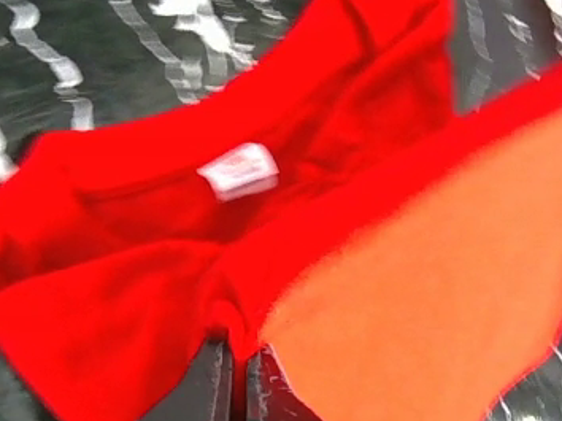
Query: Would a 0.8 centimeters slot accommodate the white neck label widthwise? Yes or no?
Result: No.
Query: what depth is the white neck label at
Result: Approx. 24.7 centimeters.
